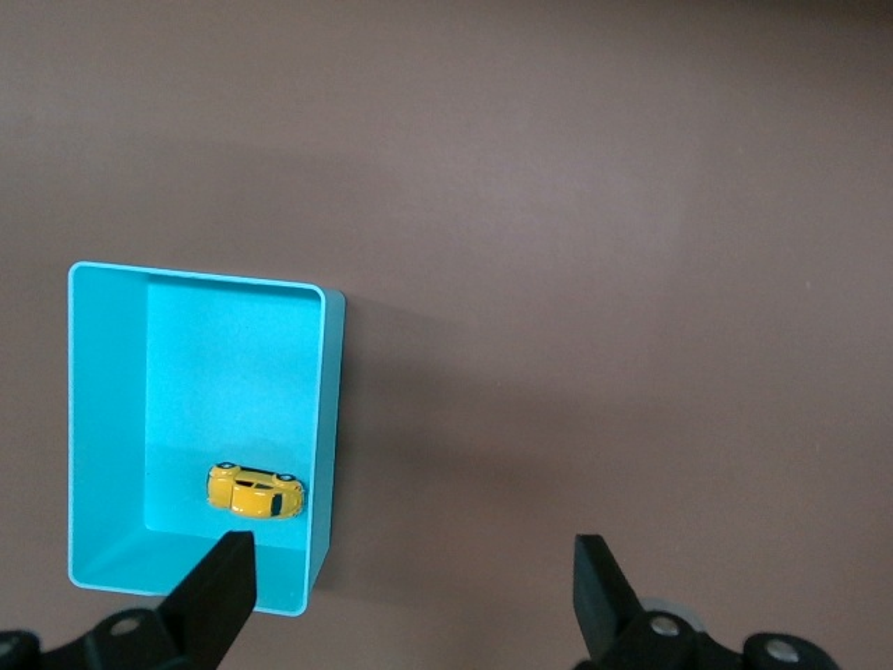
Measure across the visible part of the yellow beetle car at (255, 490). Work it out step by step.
Actual size ≈ 5.0 cm
Opposite edges: (250, 517), (259, 471)
Size in pixels = √((259 - 250)² + (517 - 471)²) = 47 px
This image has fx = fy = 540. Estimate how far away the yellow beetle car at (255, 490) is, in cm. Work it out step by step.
Distance = focal length · actual size / size in pixels = 540 · 5.0 / 47 = 57.4 cm
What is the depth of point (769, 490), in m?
0.575
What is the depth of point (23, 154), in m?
0.588
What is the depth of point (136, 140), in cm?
57.7
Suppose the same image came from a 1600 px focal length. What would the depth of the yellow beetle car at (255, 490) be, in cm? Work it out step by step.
Distance = focal length · actual size / size in pixels = 1600 · 5.0 / 47 = 170.2 cm
